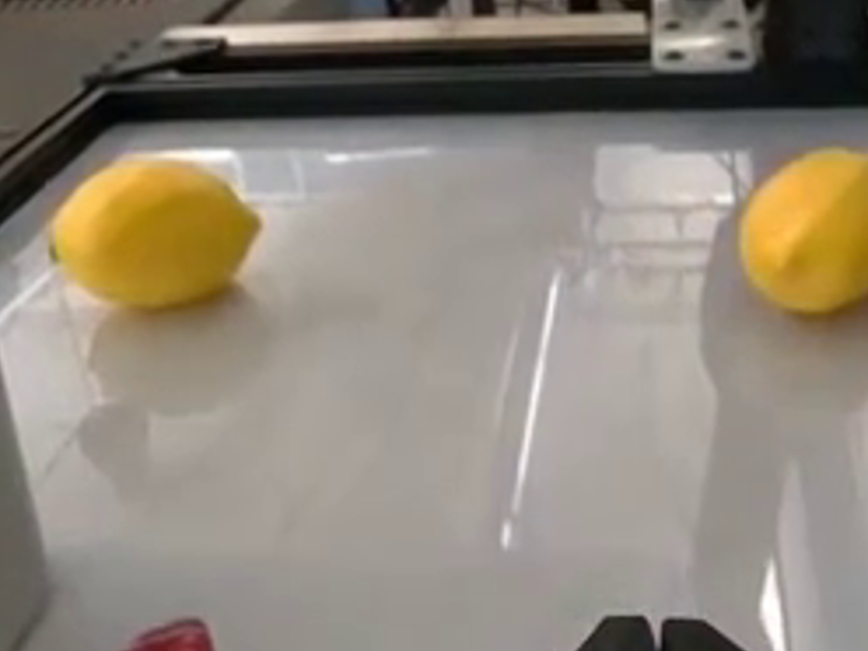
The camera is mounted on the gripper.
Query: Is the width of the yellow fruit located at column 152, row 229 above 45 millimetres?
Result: Yes.
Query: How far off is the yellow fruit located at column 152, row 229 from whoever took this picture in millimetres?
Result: 391
